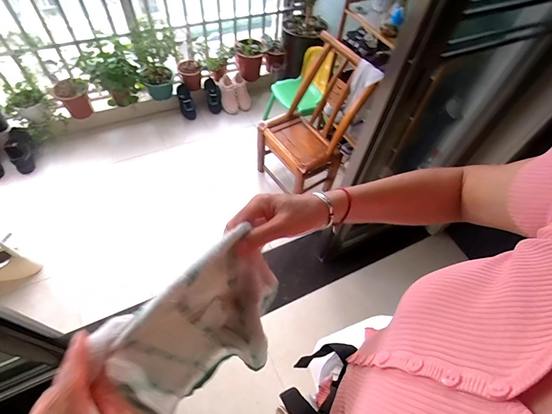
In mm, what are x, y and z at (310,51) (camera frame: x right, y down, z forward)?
(192, -863, 1733)

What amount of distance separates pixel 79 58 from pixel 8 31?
290mm

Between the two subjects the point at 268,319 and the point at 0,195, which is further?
the point at 0,195

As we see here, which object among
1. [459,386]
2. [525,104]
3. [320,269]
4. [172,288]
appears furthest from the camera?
[320,269]

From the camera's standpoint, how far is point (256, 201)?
0.35 metres

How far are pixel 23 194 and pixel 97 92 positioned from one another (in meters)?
0.70

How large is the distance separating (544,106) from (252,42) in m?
1.54

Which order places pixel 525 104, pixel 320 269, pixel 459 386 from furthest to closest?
pixel 320 269 > pixel 525 104 > pixel 459 386

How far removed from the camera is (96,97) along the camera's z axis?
1.80 metres

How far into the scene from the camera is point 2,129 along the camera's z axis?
1.70m

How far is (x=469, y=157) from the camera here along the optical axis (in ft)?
4.70

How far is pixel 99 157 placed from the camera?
1.88 metres

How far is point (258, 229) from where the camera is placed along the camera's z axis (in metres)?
0.33

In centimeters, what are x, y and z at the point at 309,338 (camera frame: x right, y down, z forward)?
(13.9, 54.5, 129.2)

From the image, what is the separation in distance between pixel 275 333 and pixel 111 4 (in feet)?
5.79

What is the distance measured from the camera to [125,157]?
6.352 ft

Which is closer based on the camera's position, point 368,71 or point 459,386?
point 459,386

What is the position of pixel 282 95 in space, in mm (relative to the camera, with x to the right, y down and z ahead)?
(35, -631, 1778)

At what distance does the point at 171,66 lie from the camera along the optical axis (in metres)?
1.85

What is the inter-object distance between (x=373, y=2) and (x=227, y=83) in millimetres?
983

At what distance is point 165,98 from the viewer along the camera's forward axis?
1.89 m

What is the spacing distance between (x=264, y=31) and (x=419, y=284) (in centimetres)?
205.2

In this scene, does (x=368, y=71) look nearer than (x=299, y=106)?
Yes
